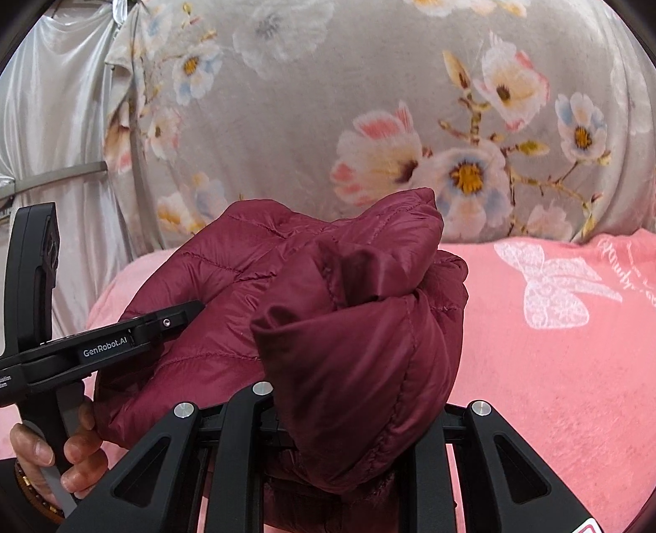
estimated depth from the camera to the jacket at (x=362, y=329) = 0.059m
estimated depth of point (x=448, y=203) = 0.459m
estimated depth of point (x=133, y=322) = 0.110m
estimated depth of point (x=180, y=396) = 0.095m
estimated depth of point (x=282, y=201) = 0.535m
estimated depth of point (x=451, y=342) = 0.085m
